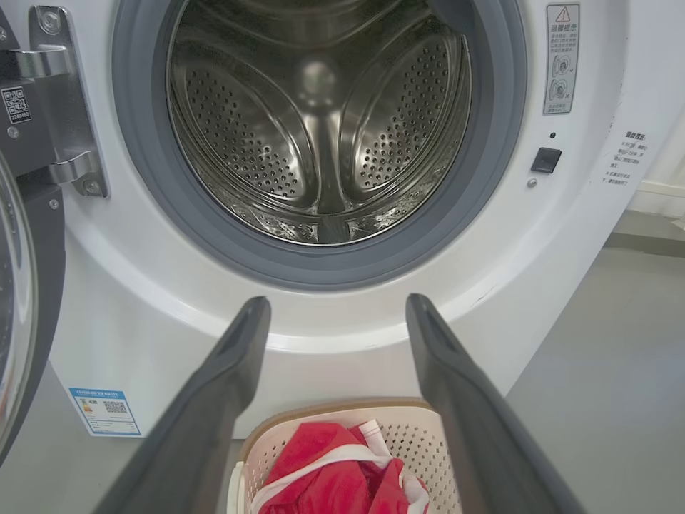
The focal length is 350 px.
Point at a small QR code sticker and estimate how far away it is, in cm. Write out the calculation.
Location: (14, 95)
Edge pixels: (11, 88), (20, 121)
Size in the image = √((20 - 11)² + (121 - 88)²) = 34 px
Actual size ≈ 2.0 cm
Depth = focal length × actual size / size in the image = 350 × 2.0 / 34 = 20.6 cm
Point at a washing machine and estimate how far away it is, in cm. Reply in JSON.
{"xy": [163, 159], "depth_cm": 30.5}
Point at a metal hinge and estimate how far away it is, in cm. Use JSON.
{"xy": [43, 65], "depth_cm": 23.0}
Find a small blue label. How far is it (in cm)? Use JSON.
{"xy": [103, 407], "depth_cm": 45.1}
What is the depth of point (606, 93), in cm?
27.1
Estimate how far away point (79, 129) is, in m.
0.269
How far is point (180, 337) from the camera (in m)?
0.393
